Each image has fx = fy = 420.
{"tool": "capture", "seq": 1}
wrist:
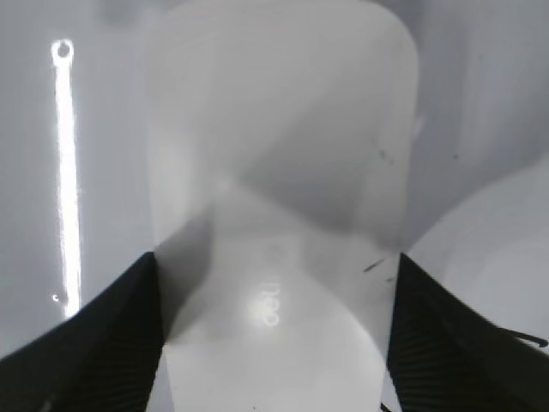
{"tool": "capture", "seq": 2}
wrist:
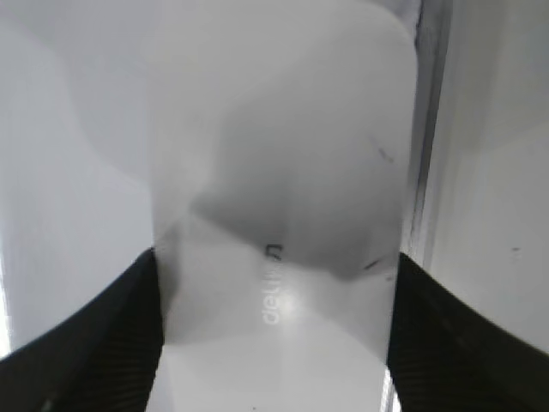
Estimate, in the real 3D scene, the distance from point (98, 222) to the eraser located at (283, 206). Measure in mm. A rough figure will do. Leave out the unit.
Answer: 140
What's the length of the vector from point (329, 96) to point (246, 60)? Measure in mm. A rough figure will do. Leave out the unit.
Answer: 19
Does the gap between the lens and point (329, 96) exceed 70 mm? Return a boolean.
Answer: True
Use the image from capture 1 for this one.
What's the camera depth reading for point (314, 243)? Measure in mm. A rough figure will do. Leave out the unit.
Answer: 97
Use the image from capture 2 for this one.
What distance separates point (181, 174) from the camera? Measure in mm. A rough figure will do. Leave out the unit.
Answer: 96
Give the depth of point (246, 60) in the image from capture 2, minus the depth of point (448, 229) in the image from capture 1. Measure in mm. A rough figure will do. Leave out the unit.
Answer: -41
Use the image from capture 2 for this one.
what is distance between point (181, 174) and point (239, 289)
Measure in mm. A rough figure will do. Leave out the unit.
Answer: 32
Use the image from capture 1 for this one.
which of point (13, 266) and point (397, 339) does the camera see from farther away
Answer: point (13, 266)
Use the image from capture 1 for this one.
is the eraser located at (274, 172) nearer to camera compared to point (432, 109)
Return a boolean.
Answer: True
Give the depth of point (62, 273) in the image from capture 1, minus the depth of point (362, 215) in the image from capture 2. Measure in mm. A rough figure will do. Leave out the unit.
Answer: 54
